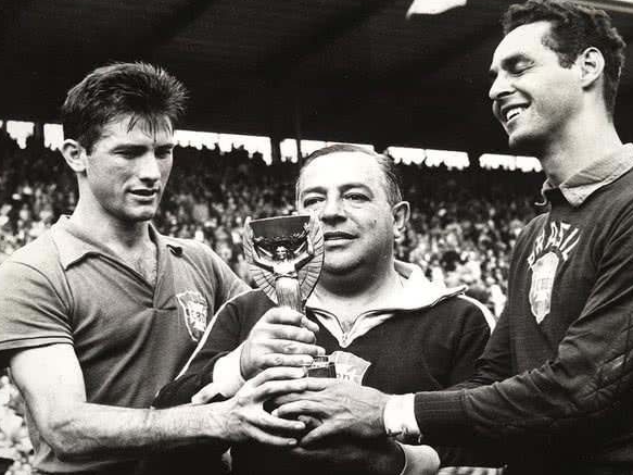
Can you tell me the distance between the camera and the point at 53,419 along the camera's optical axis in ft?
7.56

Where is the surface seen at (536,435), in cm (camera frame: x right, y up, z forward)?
(46, -41, 184)

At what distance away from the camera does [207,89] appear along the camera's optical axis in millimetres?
7296

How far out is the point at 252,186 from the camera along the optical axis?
26.8 ft

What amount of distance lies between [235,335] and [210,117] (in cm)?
528

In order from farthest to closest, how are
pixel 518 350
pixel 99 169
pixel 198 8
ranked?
pixel 198 8 > pixel 99 169 > pixel 518 350

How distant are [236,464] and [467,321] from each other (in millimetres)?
697

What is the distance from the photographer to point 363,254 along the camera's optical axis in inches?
93.1

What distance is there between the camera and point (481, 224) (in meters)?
9.25

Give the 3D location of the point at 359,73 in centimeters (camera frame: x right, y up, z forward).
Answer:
(38, 143, 775)

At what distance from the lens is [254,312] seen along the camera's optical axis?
2.35 metres

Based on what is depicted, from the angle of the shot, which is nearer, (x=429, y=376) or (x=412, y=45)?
(x=429, y=376)

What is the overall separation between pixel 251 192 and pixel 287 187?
15.0 inches

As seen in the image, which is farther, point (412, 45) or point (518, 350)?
point (412, 45)

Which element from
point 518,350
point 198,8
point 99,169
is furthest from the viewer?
point 198,8

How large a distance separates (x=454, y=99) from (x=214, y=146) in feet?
7.33

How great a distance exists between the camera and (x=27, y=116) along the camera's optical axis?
6.95m

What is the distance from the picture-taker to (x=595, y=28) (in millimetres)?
2189

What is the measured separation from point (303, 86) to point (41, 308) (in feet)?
18.0

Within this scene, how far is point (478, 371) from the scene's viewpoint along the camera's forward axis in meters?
2.24

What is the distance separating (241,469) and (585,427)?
855 mm

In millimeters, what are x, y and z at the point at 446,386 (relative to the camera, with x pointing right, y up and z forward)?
(334, -381, 2281)
